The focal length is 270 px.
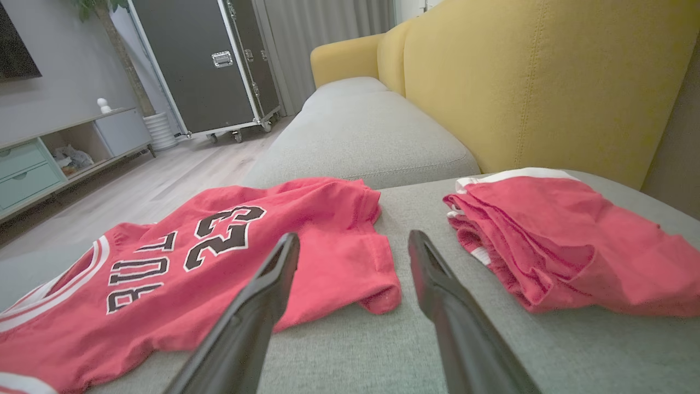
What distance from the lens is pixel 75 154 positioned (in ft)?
6.63

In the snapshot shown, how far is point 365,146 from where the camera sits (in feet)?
2.09

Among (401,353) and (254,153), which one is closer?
(401,353)

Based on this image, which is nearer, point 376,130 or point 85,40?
point 376,130

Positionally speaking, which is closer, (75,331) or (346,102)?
(75,331)

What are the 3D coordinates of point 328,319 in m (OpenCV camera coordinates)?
(-0.017, 0.080, 0.215)

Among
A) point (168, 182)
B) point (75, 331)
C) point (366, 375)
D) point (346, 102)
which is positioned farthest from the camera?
point (168, 182)

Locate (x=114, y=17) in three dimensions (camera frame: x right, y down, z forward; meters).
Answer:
(-2.348, -2.009, 2.541)

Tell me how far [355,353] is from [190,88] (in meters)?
2.76

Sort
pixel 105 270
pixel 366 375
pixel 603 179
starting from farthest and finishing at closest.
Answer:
pixel 603 179, pixel 105 270, pixel 366 375

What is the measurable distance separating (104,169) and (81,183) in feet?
1.02

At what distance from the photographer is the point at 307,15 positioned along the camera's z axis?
9.494ft

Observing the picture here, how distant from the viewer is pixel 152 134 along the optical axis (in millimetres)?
2721

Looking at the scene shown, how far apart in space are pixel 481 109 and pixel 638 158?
1.008ft

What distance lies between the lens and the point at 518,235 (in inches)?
7.87

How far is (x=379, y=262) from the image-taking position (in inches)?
9.80

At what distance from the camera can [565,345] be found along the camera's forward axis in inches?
6.80

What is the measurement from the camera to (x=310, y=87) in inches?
127.91

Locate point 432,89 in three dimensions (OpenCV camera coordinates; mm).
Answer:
(281, -442, 914)

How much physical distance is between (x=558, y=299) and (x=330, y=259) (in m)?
0.17

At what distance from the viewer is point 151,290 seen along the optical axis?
25.7 cm

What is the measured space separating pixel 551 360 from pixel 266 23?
3.71 metres

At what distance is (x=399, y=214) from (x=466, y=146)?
43.1cm
